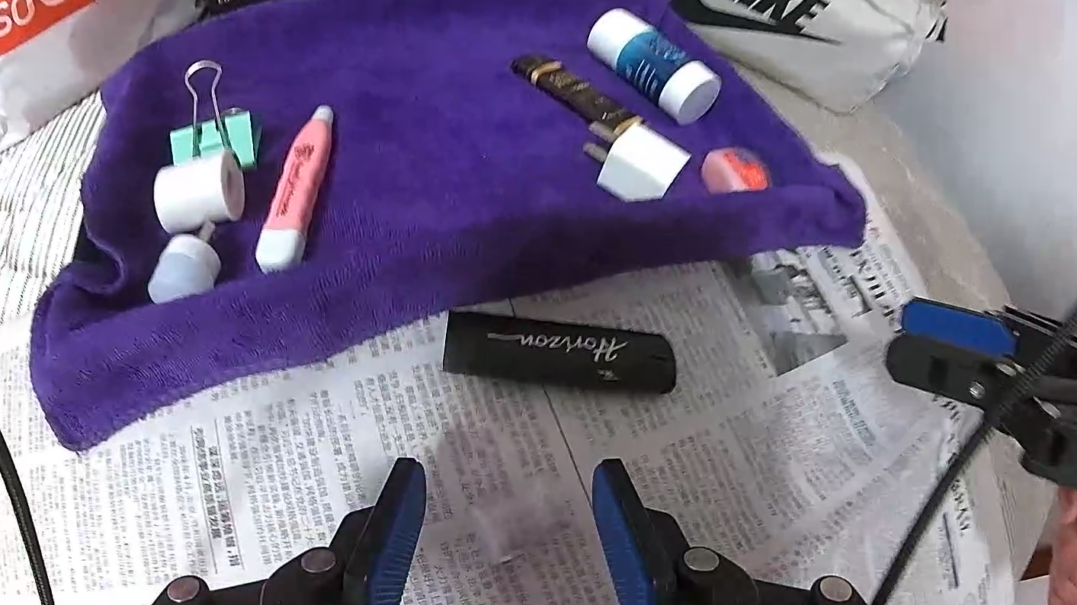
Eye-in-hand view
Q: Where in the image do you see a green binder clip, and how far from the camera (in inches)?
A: <215, 136>, 6.3 inches
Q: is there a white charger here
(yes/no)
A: Yes.
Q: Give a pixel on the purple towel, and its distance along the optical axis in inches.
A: <425, 143>, 7.5 inches
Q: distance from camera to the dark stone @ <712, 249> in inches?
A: Dark stone not visible.
